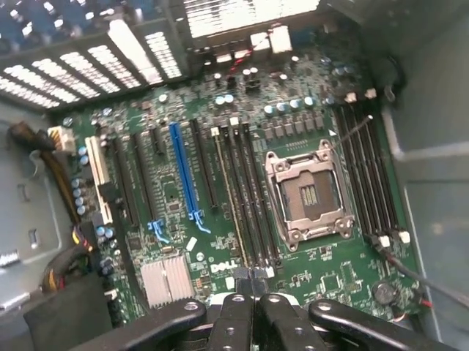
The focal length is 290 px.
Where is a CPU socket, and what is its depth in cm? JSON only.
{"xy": [308, 194], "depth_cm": 29.0}
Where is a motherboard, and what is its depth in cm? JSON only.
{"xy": [254, 164], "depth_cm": 28.7}
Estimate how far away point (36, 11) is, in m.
0.169
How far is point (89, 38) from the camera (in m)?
0.188
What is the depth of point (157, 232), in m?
0.276
